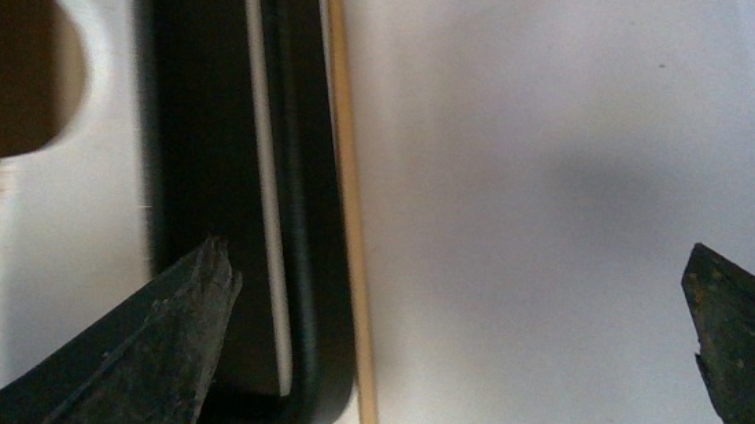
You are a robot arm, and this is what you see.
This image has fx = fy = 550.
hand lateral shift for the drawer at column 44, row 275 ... 7.6 centimeters left
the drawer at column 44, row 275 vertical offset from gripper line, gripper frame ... 0.3 centimeters down
